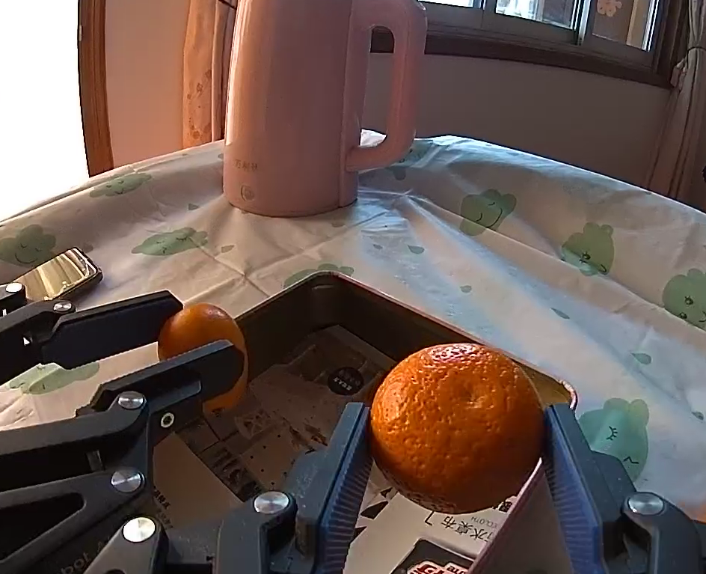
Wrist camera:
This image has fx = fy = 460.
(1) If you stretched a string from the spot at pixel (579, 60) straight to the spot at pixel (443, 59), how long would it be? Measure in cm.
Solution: Estimated: 62.1cm.
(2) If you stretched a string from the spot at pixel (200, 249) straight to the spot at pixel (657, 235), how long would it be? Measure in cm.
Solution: Estimated: 37.2cm.
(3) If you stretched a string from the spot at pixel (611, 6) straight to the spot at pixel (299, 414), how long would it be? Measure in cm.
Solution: Estimated: 208.5cm.
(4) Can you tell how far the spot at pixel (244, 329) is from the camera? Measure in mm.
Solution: It's 218mm away.
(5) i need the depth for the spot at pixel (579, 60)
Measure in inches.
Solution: It's about 54.9in away.
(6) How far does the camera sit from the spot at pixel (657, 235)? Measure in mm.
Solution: 308mm or so.
